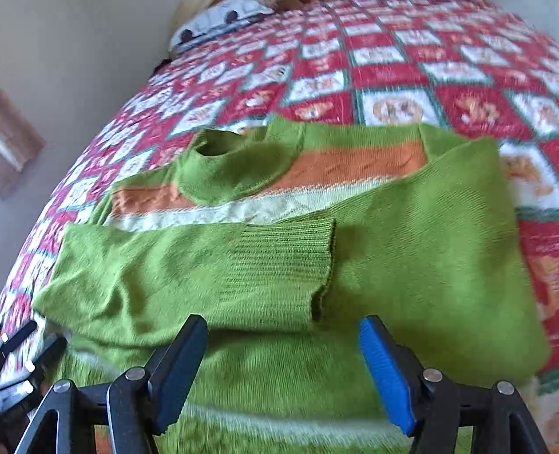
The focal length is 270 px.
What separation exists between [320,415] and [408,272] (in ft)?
0.28

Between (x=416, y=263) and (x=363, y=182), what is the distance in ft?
0.25

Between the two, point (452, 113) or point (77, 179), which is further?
point (77, 179)

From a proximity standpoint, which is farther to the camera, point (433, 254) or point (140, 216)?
point (140, 216)

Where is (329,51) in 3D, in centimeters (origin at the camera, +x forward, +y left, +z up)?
(40.0, -8.5, 30.9)

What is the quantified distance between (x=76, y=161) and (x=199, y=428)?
855 mm

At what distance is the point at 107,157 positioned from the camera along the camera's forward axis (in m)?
0.49

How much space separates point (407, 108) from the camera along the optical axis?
229 millimetres

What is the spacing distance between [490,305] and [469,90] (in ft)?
0.85

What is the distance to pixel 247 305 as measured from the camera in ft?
0.47

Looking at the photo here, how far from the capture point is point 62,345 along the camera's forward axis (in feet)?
0.64

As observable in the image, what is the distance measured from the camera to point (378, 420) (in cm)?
8.9

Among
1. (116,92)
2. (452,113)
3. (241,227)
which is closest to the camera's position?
(241,227)

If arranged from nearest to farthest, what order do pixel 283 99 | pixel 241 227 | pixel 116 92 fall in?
pixel 241 227
pixel 283 99
pixel 116 92

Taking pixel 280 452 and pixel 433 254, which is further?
pixel 433 254

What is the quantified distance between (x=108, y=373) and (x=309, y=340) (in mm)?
165

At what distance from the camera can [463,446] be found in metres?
0.07

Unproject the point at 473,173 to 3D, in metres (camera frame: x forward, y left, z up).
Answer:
(0.134, -0.118, 0.035)

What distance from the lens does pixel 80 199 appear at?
427 millimetres

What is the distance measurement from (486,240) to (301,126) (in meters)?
0.18

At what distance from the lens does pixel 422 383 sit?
6.2 centimetres

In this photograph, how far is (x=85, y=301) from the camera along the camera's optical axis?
0.659 ft

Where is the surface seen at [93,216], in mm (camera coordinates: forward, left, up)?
(309, 253, 19)
